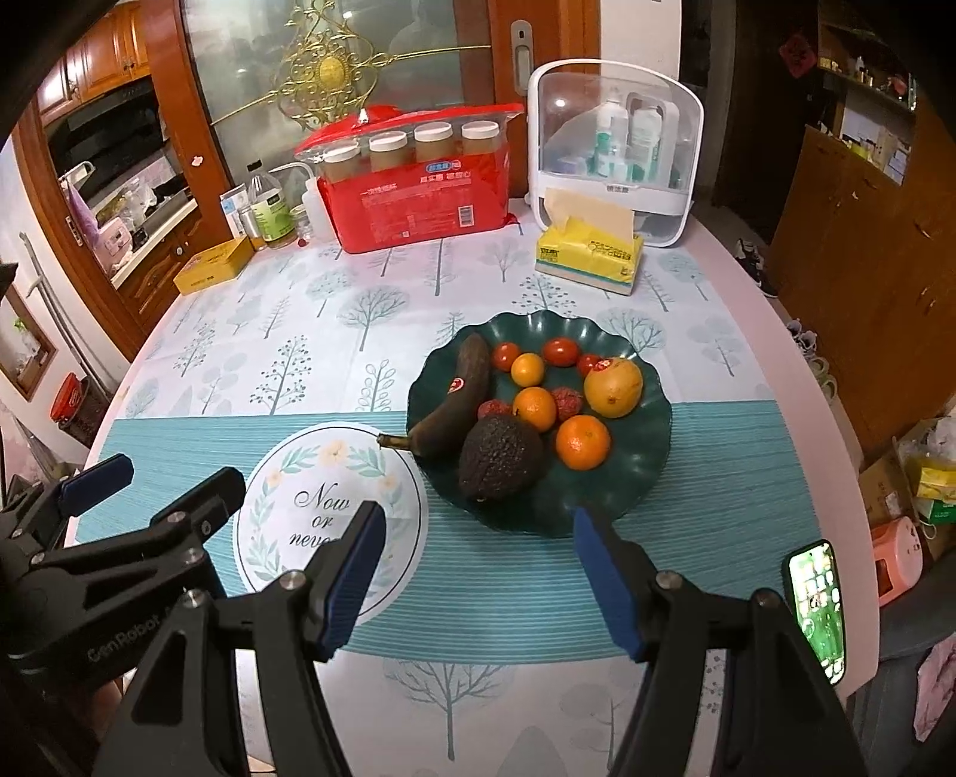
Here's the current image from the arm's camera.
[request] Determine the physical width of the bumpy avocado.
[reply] Around 0.065 metres
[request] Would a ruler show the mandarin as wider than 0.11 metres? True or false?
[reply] False
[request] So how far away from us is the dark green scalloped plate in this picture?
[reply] Around 0.280 metres
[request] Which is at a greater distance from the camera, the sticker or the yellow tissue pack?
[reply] The yellow tissue pack
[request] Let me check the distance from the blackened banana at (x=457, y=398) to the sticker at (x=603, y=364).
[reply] Around 0.129 metres
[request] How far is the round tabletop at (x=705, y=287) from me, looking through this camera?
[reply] Around 0.440 metres
